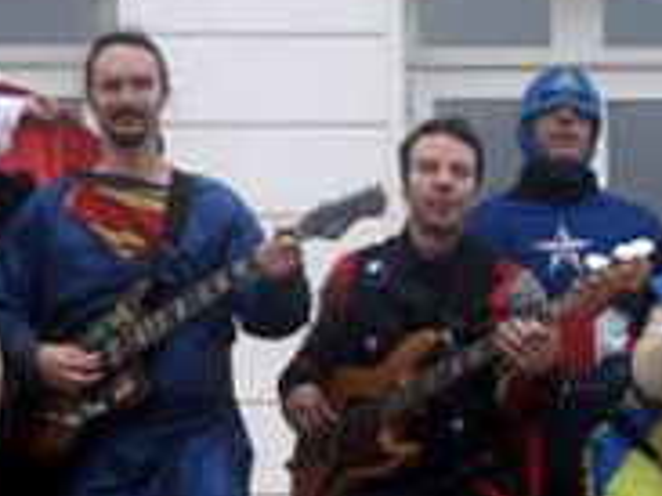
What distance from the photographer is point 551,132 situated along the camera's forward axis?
15.5 feet

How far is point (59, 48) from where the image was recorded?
875 cm

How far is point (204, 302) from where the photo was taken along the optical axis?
455cm

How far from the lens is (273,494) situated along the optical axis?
8.01m

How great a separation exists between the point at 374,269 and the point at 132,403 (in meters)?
0.54

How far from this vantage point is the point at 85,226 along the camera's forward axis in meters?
4.66

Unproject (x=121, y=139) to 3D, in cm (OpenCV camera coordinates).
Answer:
(-42, -21, 469)

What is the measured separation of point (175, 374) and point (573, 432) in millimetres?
800

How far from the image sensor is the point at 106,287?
4.62 metres

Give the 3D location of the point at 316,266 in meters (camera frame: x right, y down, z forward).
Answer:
(-0.05, 0.06, 8.13)

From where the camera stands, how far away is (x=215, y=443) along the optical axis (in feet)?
15.2

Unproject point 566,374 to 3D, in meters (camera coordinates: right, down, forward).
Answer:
(0.45, 0.24, 4.56)

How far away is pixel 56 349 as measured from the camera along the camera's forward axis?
452 cm

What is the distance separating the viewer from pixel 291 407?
4.53m
